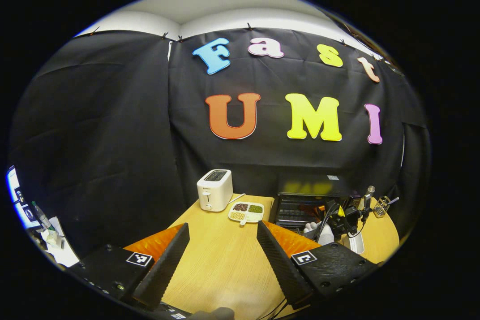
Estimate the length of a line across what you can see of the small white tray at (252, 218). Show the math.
Physical size ≈ 14.5 cm
Opposite edges: (228, 212), (263, 215)
Size in the image = √((263 − 228)² + (215 − 212)²) = 35 px
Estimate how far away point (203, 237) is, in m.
0.442
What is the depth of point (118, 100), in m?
0.489
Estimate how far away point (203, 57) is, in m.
0.675
